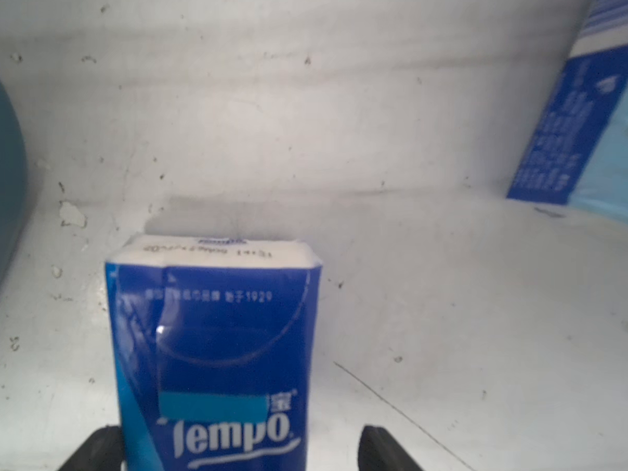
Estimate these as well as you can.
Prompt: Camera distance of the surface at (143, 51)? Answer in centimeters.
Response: About 9 centimetres from the camera.

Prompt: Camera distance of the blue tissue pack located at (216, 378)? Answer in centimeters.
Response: About 8 centimetres from the camera.

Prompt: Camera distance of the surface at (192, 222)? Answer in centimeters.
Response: About 10 centimetres from the camera.

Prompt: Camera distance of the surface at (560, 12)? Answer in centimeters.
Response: About 11 centimetres from the camera.

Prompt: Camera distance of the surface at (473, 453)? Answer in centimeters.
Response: About 14 centimetres from the camera.

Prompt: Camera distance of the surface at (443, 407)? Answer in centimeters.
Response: About 13 centimetres from the camera.

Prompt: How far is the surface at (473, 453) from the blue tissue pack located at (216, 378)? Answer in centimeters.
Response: Around 11 centimetres, point to point.

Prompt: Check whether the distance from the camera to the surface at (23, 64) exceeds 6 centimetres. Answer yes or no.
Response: yes

